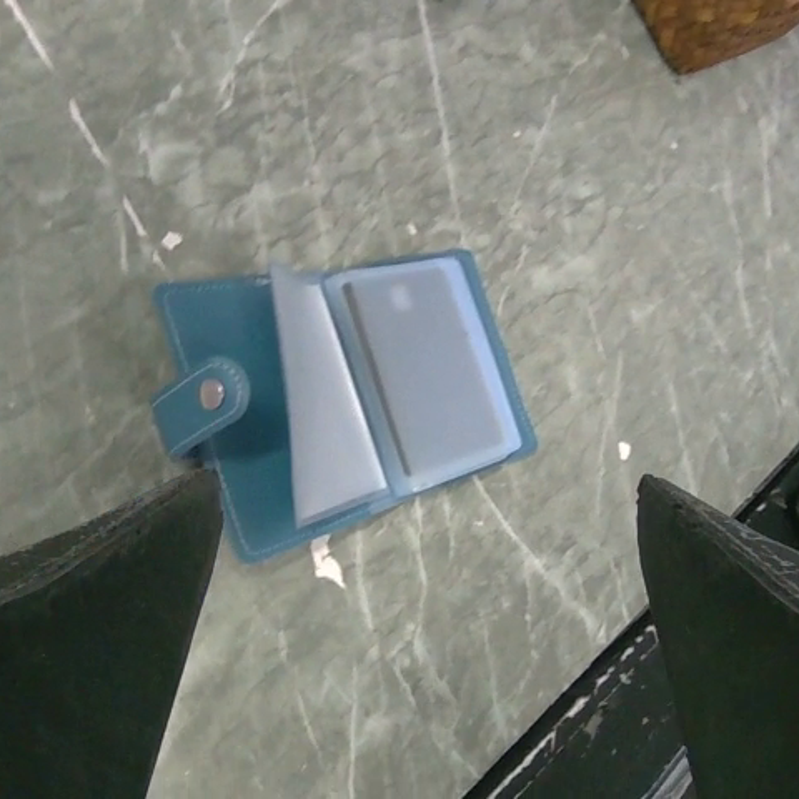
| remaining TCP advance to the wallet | 3.9 in |
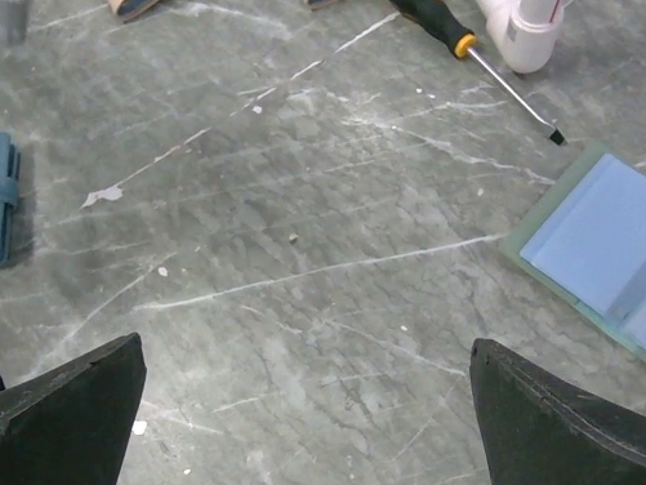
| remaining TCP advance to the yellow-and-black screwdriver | 12.6 in |
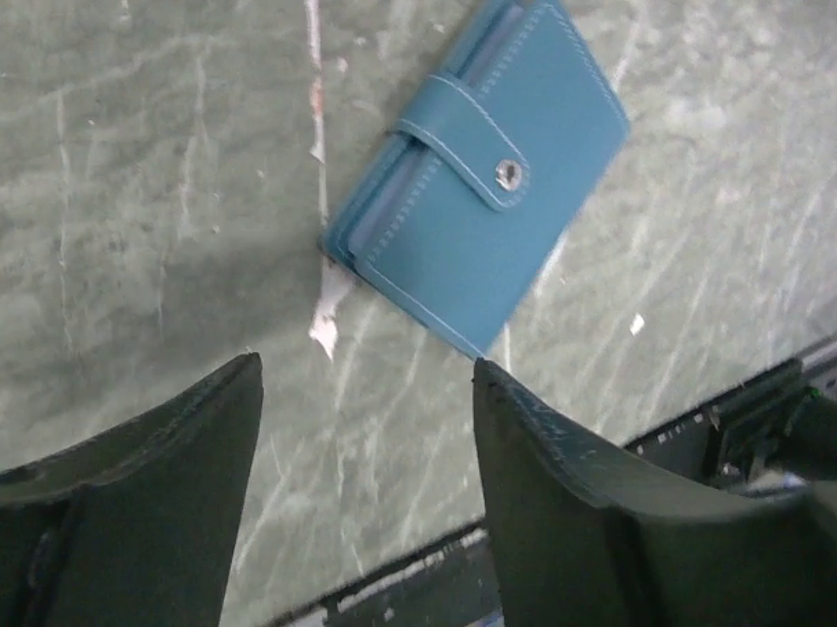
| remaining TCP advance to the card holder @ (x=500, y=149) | 2.8 in |
